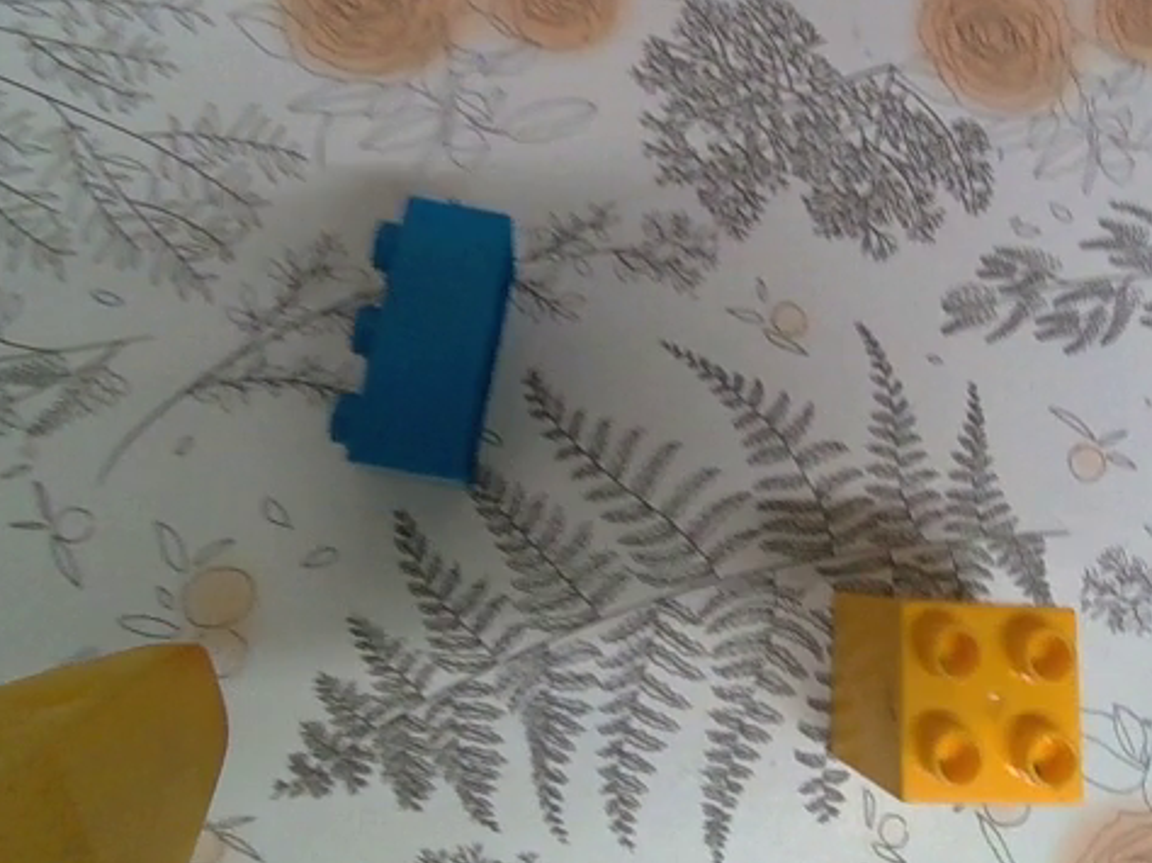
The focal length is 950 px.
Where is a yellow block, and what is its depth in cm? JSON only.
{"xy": [961, 696], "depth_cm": 15.4}
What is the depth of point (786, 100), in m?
0.218
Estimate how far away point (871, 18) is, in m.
0.226
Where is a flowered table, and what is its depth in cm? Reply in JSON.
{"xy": [910, 117], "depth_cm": 22.1}
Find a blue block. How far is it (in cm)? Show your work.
Pixel: (428, 336)
Edge pixels: (399, 469), (452, 202)
Apparent span = sqrt((452 - 399)^2 + (469 - 202)^2) = 272 px
Actual span ≈ 4.7 cm
Distance = focal length * actual span / apparent span = 950 * 4.7 / 272 = 16.4 cm
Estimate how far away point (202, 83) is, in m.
0.199
